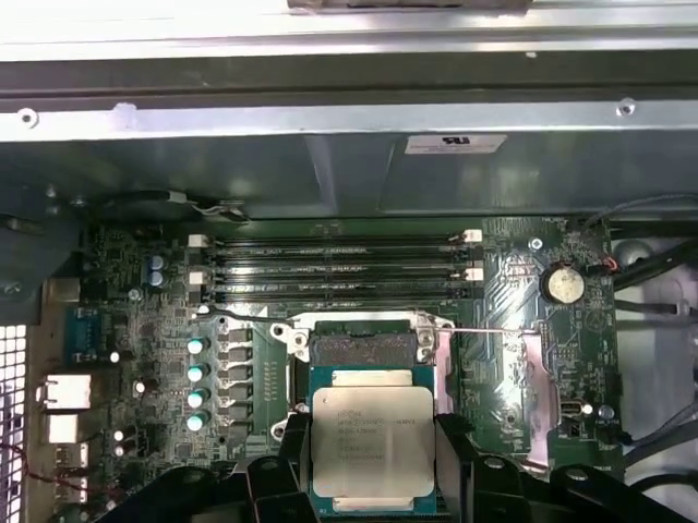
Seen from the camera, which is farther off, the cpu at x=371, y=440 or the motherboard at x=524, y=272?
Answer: The motherboard.
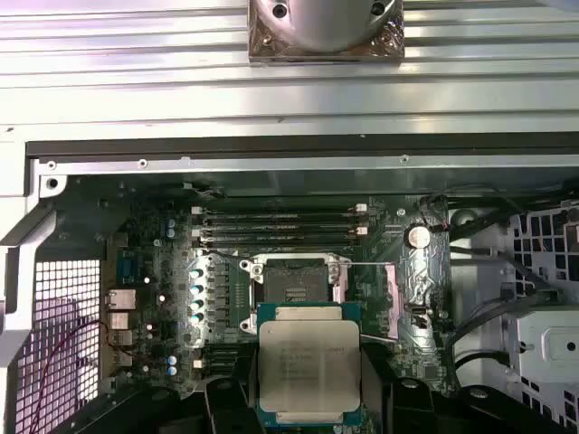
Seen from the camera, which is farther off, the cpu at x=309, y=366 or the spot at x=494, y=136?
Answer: The spot at x=494, y=136.
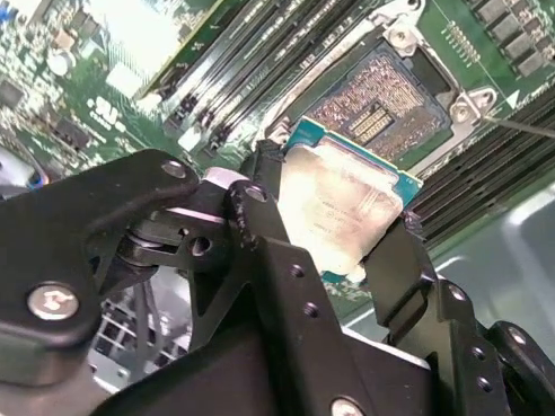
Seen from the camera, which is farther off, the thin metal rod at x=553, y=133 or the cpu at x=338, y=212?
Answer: The thin metal rod.
